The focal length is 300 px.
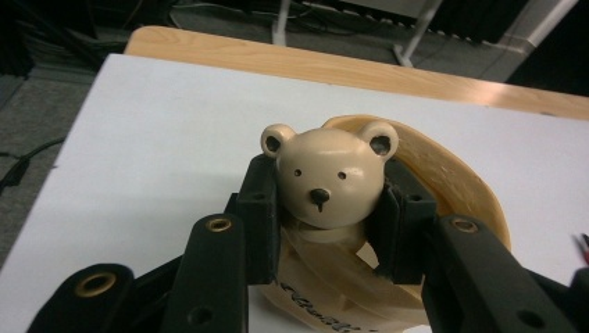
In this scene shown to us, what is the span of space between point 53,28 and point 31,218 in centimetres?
115.7

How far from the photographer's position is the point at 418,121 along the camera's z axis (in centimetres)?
30.5

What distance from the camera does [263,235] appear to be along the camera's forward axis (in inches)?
3.01

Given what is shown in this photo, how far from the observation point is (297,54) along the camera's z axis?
0.373m

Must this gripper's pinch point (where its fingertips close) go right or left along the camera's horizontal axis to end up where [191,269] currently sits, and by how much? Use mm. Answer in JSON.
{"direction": "left", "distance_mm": 29}

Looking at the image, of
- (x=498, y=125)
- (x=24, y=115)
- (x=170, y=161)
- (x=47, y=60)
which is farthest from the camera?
(x=47, y=60)

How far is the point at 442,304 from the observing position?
66mm

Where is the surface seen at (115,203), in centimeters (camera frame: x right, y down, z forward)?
(-10.5, 2.1, 17.6)

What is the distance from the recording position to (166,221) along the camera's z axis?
0.177 m

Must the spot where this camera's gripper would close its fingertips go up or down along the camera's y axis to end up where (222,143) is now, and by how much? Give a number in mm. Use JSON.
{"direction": "up", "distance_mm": 25}

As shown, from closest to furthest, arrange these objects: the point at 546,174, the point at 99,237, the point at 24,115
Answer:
the point at 99,237 < the point at 546,174 < the point at 24,115

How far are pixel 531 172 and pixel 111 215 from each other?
0.359 meters

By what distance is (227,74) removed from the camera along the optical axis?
0.919 ft

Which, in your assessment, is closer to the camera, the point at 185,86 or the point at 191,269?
the point at 191,269

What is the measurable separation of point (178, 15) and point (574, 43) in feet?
5.671

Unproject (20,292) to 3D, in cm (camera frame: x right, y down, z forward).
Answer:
(-12.7, 5.8, 13.9)

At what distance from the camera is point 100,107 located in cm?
21.9

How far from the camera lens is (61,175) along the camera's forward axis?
0.179m

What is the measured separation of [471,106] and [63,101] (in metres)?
1.195

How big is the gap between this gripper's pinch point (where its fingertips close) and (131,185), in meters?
0.132

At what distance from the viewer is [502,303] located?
0.048 metres

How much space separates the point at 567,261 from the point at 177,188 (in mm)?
293

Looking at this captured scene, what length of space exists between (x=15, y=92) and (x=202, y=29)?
0.827 m

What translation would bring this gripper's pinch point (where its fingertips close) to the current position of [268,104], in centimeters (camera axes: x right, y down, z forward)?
(-3.2, -6.2, 15.2)

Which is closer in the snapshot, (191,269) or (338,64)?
(191,269)

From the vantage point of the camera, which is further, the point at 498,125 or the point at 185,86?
the point at 498,125

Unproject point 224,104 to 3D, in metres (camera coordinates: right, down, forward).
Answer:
(-0.059, -0.052, 0.252)
